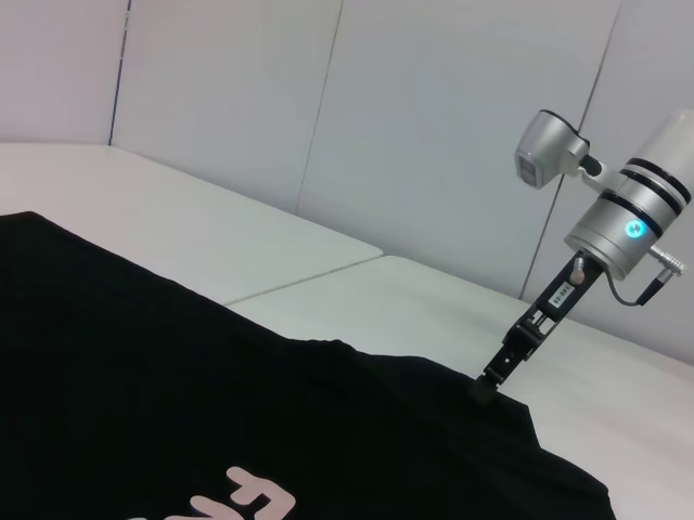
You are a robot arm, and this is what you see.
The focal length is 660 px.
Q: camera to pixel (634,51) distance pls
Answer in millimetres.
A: around 824 mm
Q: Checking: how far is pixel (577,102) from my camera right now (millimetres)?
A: around 858 mm
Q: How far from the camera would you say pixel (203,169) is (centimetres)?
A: around 110.4 cm
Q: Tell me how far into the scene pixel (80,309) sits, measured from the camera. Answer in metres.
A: around 0.546 m
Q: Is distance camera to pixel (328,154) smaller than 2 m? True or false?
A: true
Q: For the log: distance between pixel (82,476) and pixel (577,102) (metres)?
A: around 0.742 m
